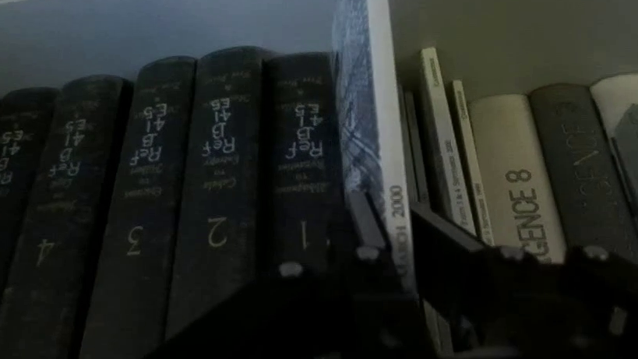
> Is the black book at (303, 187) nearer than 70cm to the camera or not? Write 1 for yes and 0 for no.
1
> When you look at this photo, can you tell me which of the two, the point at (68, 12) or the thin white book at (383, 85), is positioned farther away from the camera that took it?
Looking at the point at (68, 12) and the thin white book at (383, 85), the one further back is the point at (68, 12).
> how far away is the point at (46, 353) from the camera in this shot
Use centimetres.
The point at (46, 353) has a depth from the camera of 26.5cm.
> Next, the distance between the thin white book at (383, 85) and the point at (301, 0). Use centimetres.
The thin white book at (383, 85) and the point at (301, 0) sit about 17.4cm from each other.
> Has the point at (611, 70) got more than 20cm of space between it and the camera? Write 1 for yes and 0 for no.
1
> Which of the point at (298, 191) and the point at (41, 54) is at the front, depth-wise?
Between the point at (298, 191) and the point at (41, 54), the one that comes first in depth is the point at (298, 191).
